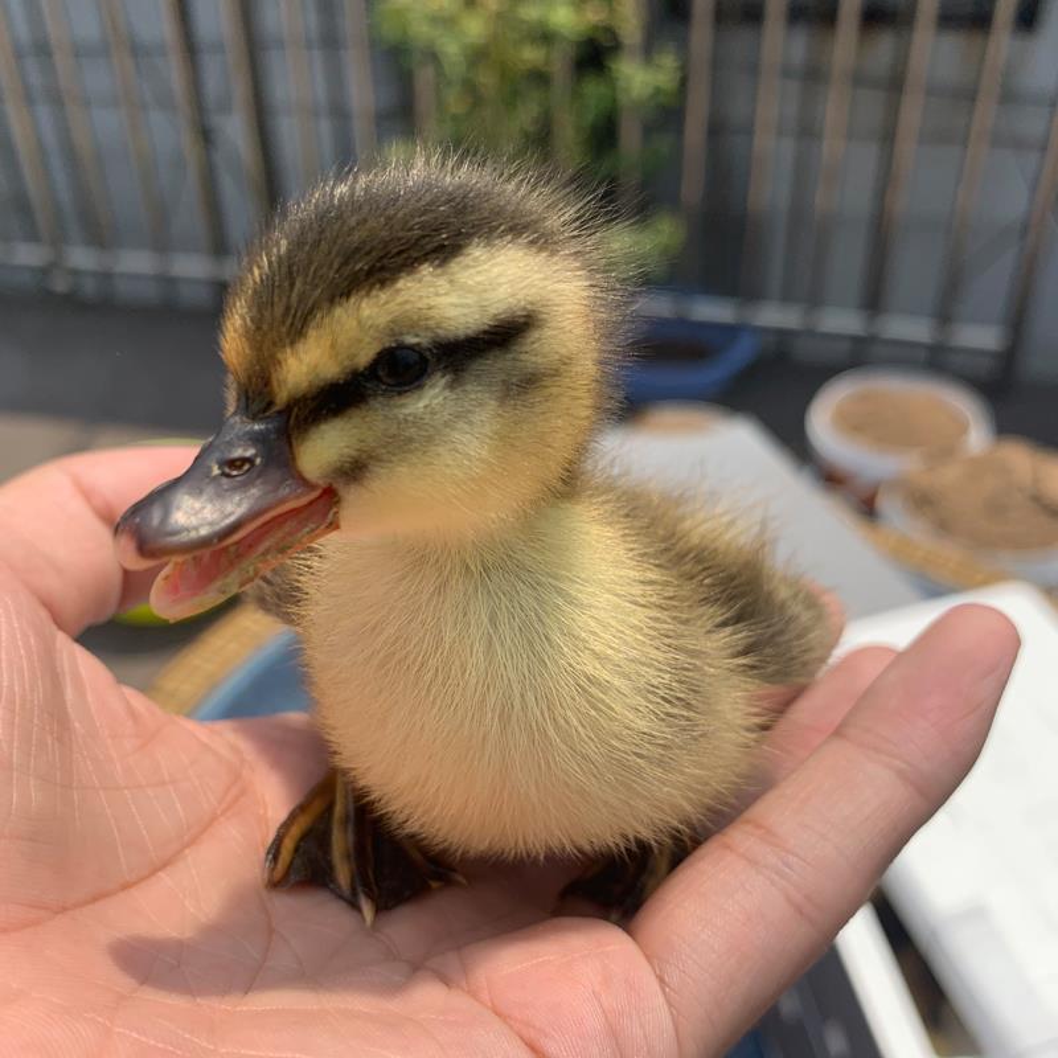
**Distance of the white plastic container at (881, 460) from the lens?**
1030 mm

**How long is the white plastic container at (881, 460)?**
115 mm

